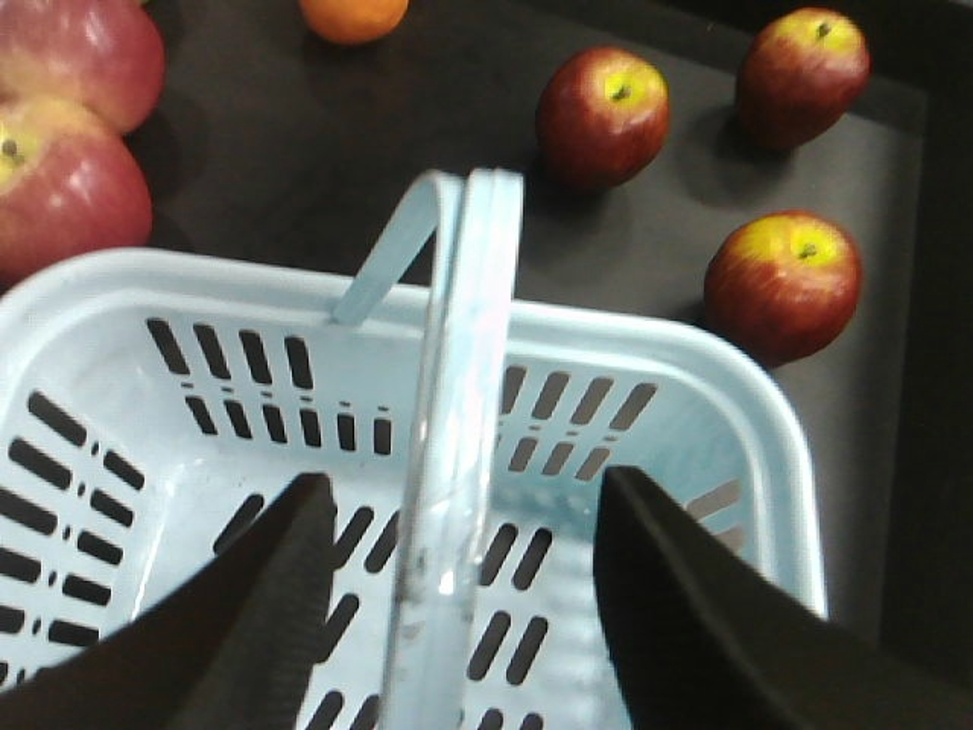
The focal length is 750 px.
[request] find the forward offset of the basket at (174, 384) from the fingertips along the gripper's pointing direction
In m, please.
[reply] 0.188 m more.
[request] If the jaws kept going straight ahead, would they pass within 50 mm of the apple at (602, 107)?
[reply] no
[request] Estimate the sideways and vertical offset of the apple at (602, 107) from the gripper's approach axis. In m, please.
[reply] You'd move 0.080 m right and 0.037 m up.
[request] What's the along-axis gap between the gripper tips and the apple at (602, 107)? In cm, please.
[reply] 33.2 cm more.
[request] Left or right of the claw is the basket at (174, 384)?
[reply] I'm going with left.
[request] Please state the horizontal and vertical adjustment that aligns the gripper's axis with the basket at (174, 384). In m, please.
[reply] Shift 0.120 m left and 0.063 m down.
